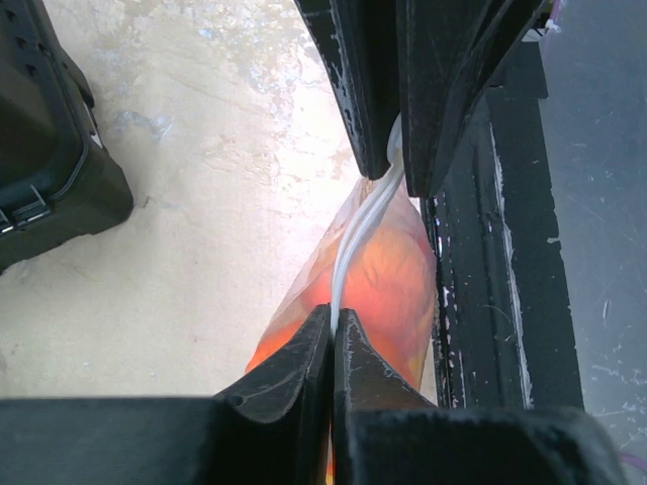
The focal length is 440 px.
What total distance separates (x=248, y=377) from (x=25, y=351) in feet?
1.279

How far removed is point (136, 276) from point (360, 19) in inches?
14.41

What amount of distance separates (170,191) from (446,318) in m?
0.278

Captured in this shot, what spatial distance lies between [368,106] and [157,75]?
1.357 ft

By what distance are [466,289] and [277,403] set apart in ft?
1.102

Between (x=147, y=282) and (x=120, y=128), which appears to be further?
(x=120, y=128)

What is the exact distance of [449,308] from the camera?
37.6 cm

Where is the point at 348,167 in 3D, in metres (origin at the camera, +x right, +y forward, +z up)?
(0.024, 0.415, 0.072)

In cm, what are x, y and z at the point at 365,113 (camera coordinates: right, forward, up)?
(1.0, 10.2, 3.0)

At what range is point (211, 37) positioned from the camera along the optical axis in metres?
0.457

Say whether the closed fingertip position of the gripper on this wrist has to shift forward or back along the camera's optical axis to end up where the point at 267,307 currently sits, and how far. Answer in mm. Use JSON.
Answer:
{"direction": "forward", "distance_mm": 239}

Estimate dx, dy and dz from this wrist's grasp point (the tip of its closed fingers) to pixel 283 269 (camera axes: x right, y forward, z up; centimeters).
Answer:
(-4.0, 24.7, 0.1)

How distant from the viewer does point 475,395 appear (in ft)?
1.171

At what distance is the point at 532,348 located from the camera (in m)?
0.360

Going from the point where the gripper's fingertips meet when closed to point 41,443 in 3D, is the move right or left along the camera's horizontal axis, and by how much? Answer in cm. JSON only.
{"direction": "left", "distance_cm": 2.5}

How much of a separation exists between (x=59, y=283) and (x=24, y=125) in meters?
0.178

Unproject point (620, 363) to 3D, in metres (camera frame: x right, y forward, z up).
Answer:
(0.255, 0.352, -0.104)

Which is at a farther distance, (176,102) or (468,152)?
(176,102)

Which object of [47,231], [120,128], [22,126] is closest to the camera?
[22,126]

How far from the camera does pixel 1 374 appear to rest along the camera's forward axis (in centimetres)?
38.6

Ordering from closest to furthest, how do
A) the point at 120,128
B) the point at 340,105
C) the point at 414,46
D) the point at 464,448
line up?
the point at 464,448, the point at 414,46, the point at 340,105, the point at 120,128

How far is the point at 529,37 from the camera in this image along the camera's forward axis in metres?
0.432

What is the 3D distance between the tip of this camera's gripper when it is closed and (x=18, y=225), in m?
0.258

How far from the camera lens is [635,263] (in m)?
0.371

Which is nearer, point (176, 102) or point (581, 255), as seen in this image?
point (581, 255)

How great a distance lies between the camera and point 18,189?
0.958 ft

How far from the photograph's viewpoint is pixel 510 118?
411 millimetres
